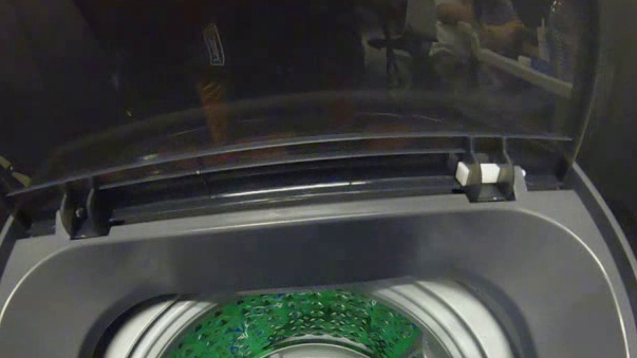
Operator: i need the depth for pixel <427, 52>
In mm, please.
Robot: 177 mm
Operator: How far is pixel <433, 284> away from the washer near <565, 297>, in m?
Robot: 0.096 m
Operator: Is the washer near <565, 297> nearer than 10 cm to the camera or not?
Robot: No
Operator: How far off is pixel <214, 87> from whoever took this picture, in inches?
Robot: 7.2 in
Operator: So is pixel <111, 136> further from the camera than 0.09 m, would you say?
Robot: Yes
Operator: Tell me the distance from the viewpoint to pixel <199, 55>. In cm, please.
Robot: 17.0 cm
